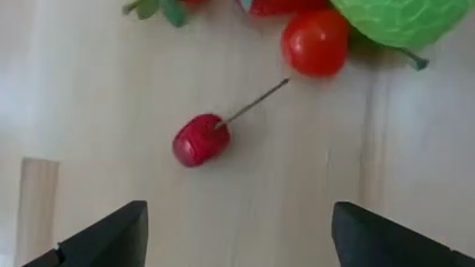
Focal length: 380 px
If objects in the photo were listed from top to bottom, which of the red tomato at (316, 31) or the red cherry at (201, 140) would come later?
The red cherry
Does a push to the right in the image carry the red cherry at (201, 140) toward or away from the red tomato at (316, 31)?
Toward
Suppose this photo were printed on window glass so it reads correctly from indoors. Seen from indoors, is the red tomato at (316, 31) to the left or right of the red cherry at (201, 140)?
Right
